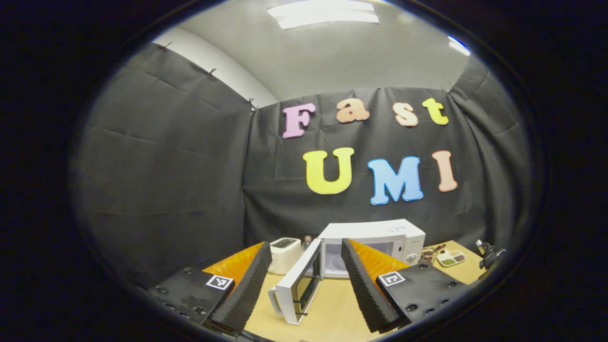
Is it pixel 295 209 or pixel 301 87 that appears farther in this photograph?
pixel 301 87

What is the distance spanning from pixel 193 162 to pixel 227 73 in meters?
1.77

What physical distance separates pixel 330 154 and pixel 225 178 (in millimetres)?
772

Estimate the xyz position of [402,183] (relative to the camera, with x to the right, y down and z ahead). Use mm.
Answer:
(628, 68, 820)

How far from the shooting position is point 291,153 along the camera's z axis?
111.8 centimetres

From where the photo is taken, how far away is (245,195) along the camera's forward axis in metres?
1.12

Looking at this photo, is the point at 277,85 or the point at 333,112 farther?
the point at 277,85

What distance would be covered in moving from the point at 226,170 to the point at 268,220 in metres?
0.52

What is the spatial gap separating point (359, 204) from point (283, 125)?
93.2cm

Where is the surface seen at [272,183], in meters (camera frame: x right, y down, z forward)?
(-0.229, 0.074, 1.087)

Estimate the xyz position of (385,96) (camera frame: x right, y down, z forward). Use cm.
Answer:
(68.4, -73.3, 97.5)

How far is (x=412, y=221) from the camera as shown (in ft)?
2.42

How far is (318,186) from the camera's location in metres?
0.98

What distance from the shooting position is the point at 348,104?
3.502 ft

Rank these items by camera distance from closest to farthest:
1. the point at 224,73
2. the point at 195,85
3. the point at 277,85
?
the point at 195,85
the point at 224,73
the point at 277,85

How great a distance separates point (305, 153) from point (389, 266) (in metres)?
1.04

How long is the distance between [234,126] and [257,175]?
53.0 centimetres

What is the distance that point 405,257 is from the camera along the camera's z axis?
40.1 centimetres

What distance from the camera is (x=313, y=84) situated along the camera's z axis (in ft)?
7.57

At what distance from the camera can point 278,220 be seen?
1010mm

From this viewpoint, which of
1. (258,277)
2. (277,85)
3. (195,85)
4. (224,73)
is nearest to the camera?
(258,277)

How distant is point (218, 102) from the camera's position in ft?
3.19
